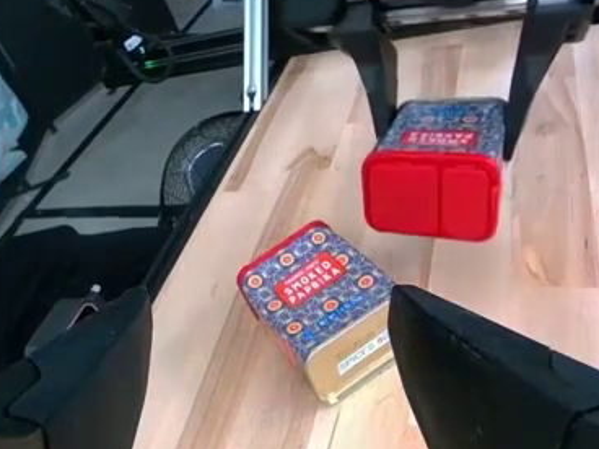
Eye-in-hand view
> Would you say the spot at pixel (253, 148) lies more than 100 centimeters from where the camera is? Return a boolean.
false
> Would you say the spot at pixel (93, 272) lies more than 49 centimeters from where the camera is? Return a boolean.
true
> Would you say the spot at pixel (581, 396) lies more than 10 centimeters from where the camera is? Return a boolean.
false
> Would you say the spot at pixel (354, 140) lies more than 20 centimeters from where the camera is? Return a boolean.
true
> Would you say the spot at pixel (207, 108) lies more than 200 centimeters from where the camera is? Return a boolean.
true
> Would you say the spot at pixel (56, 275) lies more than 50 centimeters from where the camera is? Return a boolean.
true
